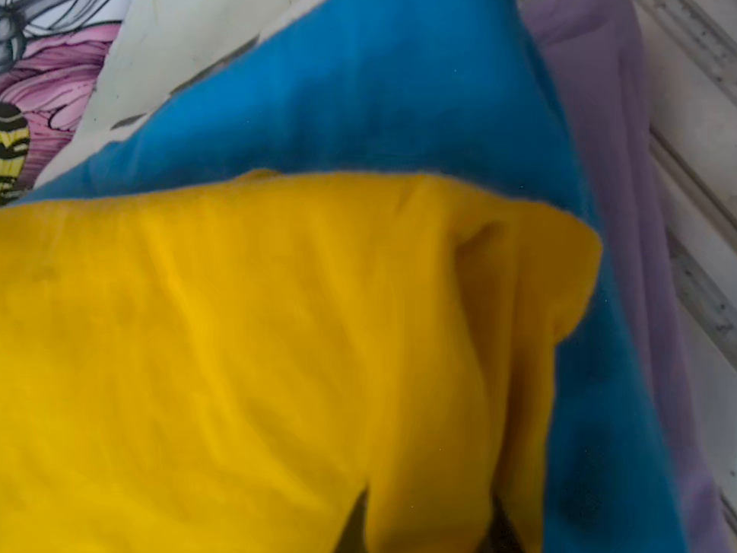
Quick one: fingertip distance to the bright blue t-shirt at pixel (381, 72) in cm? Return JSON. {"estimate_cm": 7.5}
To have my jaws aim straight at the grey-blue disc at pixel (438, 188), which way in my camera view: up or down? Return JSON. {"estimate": null}
